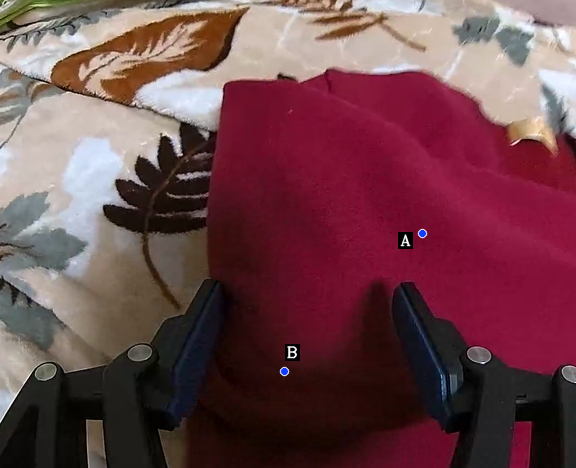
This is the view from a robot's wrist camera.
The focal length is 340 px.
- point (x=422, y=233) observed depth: 12.4 centimeters.
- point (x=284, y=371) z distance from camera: 10.9 centimeters.
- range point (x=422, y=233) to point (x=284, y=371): 7.3 centimeters.
